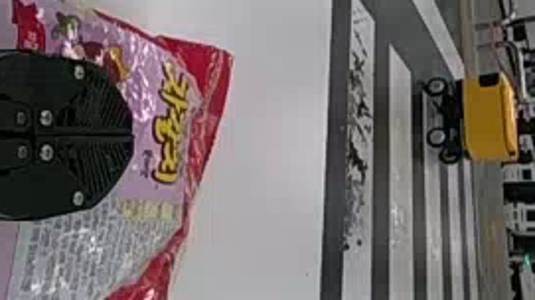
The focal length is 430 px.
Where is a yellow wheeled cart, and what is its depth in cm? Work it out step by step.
Pixel: (474, 101)
Endpoints: (470, 80), (473, 159)
Span in pixels = sqrt((473 - 470)^2 + (159 - 80)^2) = 79 px
True span: about 73.4 cm
Distance from the camera = focal length * true span / span in pixels = 430 * 73.4 / 79 = 399.5 cm
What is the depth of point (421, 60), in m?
4.16
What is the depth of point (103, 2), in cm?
28.5
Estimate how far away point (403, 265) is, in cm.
307.6
